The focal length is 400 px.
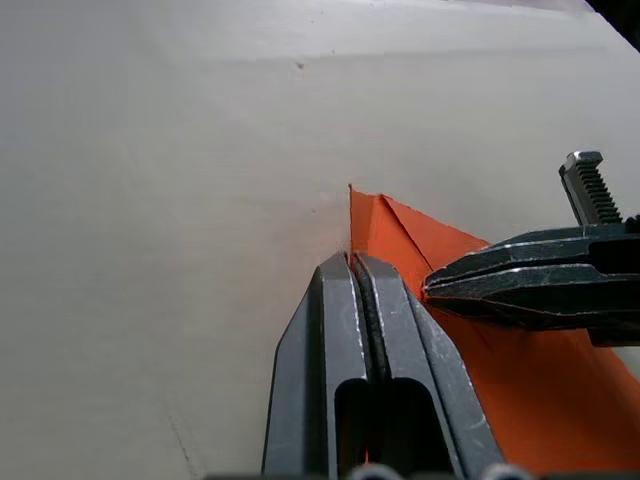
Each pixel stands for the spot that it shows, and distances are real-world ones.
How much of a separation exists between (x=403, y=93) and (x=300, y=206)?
102mm

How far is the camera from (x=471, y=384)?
6.1 centimetres

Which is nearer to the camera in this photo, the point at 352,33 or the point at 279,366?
the point at 279,366

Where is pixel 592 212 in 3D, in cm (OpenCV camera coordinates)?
(9.7, -0.9, 13.9)

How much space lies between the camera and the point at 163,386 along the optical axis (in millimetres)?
90

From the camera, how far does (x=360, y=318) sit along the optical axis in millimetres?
68

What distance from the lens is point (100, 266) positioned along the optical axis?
0.321 ft

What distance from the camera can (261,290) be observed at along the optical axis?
0.361 feet

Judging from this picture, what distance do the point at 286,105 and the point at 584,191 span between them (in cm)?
11.6

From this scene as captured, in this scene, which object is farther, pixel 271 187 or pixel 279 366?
pixel 271 187

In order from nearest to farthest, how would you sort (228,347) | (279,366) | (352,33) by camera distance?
(279,366) < (228,347) < (352,33)

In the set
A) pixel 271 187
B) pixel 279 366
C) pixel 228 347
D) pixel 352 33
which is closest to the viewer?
pixel 279 366

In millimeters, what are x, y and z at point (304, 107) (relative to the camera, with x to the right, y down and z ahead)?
(-7, -53, 158)

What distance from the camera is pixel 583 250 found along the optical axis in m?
0.121

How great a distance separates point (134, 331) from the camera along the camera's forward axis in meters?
0.094

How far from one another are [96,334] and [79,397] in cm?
1.4

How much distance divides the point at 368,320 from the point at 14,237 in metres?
0.086

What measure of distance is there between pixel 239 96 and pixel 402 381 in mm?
123

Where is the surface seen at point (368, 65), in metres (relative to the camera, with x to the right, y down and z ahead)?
(0.024, -0.086, 0.194)

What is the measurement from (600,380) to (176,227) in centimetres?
14.9

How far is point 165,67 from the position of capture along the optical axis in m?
0.139

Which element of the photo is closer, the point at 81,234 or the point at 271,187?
the point at 81,234

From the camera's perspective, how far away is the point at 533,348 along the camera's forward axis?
5.20 inches
